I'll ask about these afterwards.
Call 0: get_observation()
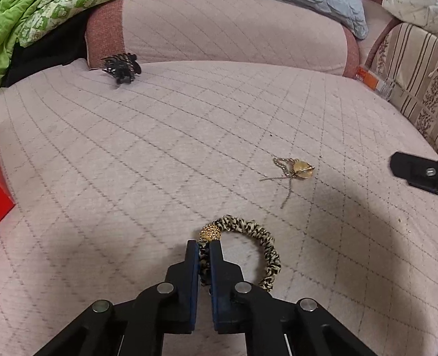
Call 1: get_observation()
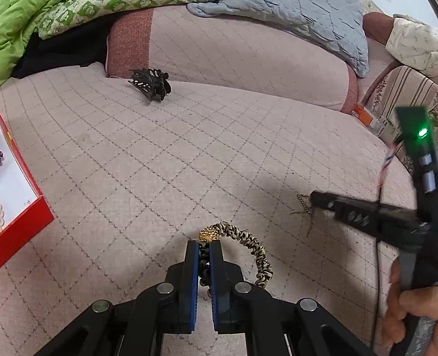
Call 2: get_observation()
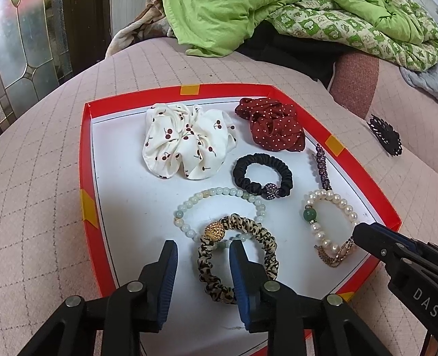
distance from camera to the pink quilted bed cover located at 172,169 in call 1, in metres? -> about 0.214 m
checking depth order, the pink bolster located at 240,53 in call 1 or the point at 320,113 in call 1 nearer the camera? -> the pink bolster located at 240,53 in call 1
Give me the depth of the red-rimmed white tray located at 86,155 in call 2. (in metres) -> about 0.151 m
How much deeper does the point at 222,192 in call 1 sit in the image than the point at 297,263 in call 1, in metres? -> about 0.036 m
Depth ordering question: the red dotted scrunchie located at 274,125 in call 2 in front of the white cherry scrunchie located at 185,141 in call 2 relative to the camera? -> nope
